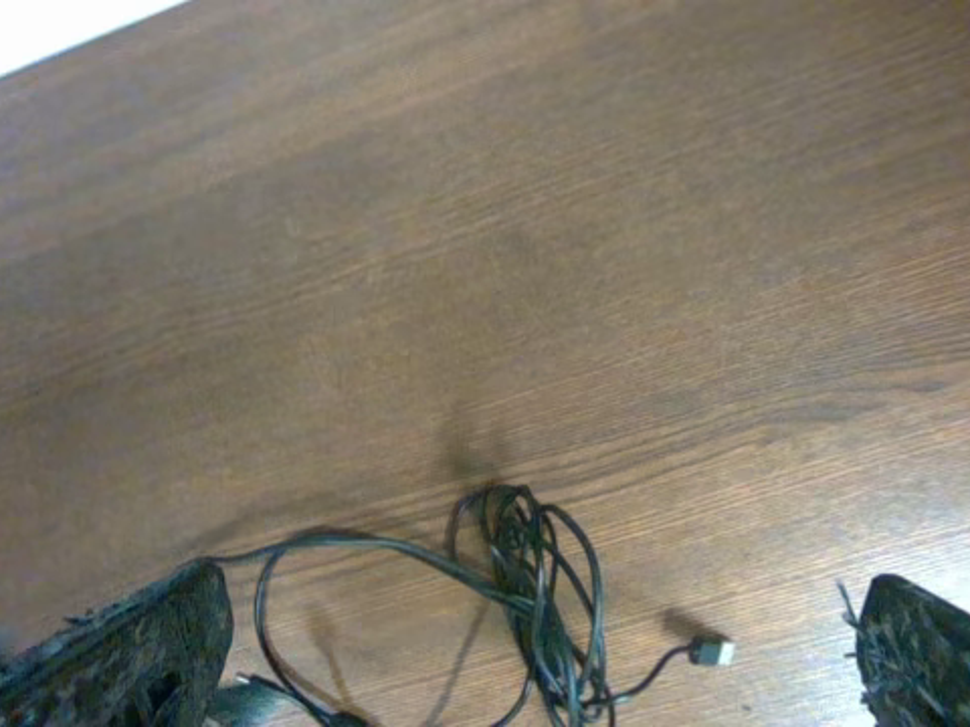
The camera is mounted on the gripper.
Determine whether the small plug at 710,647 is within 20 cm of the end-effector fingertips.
no

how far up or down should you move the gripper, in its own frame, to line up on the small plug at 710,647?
21.3 cm down

